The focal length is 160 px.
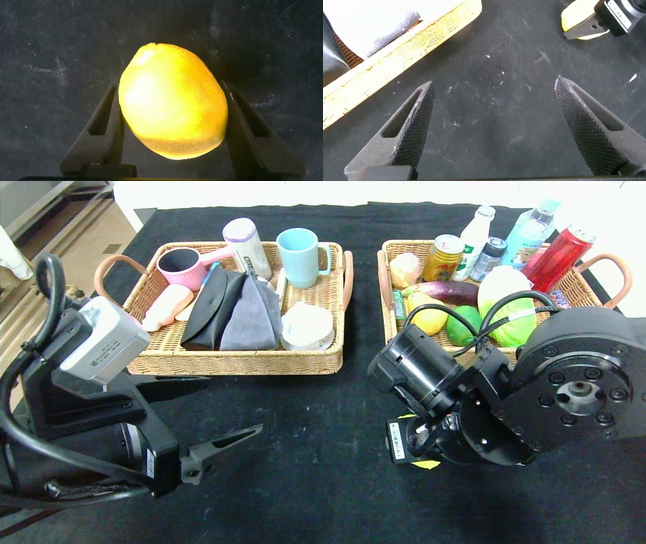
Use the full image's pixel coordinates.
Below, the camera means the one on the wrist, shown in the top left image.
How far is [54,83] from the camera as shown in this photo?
127 millimetres

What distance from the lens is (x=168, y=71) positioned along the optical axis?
0.266 ft

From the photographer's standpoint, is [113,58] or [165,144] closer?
[165,144]

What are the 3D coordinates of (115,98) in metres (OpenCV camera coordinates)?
(-0.026, 0.004, 0.098)

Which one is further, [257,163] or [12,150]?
[12,150]

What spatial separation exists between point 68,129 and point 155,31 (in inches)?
4.70

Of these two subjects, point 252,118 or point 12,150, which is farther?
point 12,150

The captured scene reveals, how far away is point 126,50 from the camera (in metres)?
0.114

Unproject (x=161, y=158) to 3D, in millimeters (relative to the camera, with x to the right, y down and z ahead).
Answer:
(1, 70, 171)

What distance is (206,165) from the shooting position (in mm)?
176

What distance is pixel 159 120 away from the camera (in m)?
0.083

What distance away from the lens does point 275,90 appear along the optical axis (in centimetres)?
12.9

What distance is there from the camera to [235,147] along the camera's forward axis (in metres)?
0.091

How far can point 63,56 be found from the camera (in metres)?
0.116

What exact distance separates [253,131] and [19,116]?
0.603 ft

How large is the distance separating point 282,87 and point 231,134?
0.228ft

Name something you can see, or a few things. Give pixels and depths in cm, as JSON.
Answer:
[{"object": "lemon", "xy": [173, 103], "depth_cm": 8.0}]

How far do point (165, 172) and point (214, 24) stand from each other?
15.7 cm
